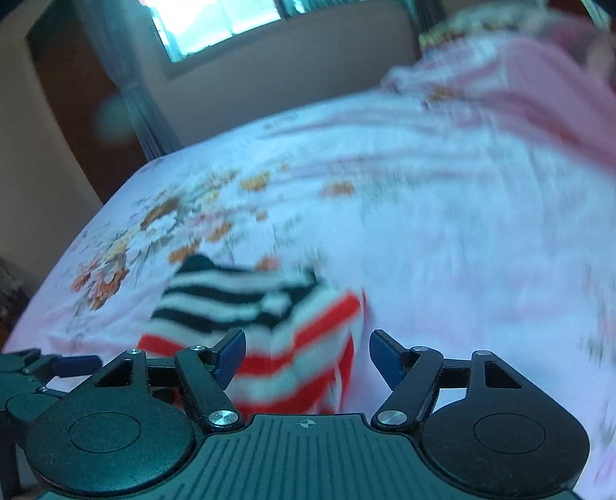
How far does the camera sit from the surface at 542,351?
17.2 cm
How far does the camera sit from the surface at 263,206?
47.1 cm
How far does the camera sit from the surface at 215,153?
87.3 cm
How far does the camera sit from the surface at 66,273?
61.0 cm
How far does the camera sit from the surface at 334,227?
36.5 cm
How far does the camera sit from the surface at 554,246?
23.3 cm
